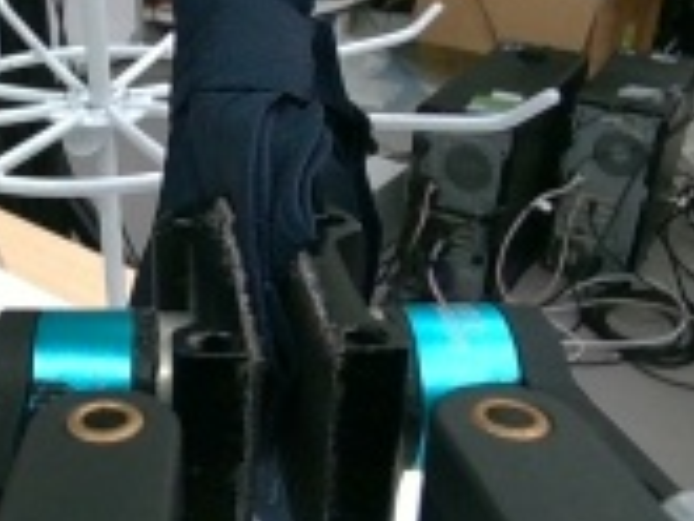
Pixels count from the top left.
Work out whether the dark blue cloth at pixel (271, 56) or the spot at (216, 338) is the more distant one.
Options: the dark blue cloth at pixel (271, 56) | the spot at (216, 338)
the dark blue cloth at pixel (271, 56)

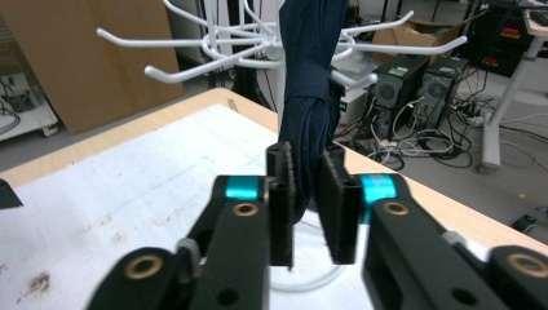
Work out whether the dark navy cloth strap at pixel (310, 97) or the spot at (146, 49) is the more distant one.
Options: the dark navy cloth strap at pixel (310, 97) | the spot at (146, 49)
the spot at (146, 49)

